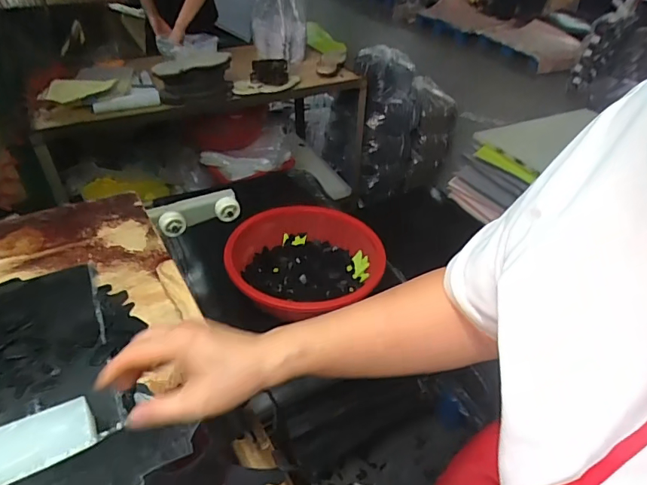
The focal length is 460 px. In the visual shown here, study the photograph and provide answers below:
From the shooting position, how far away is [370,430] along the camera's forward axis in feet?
3.948

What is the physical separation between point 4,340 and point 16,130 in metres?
1.068

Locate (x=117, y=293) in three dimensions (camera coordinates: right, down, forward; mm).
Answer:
(-271, 67, 605)

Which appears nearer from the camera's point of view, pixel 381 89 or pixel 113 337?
pixel 113 337

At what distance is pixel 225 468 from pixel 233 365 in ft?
0.267

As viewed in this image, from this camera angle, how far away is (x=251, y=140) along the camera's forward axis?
1974 millimetres

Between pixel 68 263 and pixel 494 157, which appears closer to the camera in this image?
pixel 68 263

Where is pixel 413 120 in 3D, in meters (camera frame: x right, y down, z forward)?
(0.400, -0.542, 2.055)

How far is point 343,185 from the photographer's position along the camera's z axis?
210.6 centimetres

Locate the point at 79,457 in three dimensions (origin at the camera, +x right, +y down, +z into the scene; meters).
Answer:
(-0.207, 0.183, 0.392)

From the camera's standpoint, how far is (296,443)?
110.2cm

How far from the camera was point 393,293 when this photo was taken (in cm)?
42.7

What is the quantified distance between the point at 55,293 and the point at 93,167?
4.037 feet

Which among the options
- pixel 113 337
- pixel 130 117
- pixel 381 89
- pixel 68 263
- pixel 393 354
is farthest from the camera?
pixel 381 89

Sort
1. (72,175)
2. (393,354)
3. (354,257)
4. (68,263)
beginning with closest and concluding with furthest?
(393,354) < (68,263) < (354,257) < (72,175)

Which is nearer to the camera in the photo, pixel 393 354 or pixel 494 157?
pixel 393 354

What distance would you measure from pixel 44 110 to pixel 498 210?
5.178 ft

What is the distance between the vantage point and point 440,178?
2.047m

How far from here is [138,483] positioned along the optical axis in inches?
14.77

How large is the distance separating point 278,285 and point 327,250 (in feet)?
0.659

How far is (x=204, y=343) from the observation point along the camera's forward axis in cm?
35.3

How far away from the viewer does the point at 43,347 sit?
524 millimetres

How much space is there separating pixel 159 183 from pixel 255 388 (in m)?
1.510
